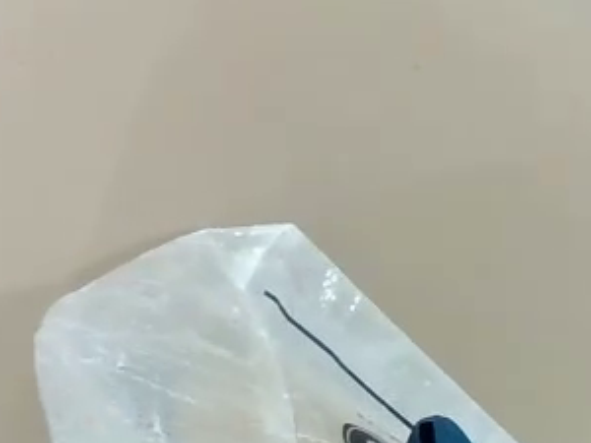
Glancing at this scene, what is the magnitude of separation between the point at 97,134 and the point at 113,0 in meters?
0.07

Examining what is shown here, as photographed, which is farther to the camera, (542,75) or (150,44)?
(542,75)

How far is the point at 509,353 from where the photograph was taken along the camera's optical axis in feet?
1.40

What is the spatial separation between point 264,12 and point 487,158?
0.515 feet

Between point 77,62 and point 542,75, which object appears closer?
point 77,62

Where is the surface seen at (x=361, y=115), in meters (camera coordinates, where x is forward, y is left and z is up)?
(0.384, -0.036, 0.058)

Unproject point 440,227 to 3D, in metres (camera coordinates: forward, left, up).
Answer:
(0.406, -0.083, -0.002)

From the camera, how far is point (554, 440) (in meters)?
0.45

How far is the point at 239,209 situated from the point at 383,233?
0.08m

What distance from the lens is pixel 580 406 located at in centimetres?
45.5

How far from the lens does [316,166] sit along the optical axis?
1.231 ft

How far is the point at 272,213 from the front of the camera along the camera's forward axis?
36.6 centimetres

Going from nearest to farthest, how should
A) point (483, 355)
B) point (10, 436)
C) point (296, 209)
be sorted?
point (10, 436)
point (296, 209)
point (483, 355)

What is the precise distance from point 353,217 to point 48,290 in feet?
0.54

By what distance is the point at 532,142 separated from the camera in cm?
43.2

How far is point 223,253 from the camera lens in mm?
336

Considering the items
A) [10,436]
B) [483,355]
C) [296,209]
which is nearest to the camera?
[10,436]

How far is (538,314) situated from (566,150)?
4.22 inches

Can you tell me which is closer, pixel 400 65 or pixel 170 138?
pixel 170 138

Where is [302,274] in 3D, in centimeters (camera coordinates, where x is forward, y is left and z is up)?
(35.9, -0.4, -2.7)

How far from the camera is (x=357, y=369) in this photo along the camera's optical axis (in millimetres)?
367

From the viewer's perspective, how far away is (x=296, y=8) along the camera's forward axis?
1.212 ft

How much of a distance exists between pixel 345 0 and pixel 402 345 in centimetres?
19.2
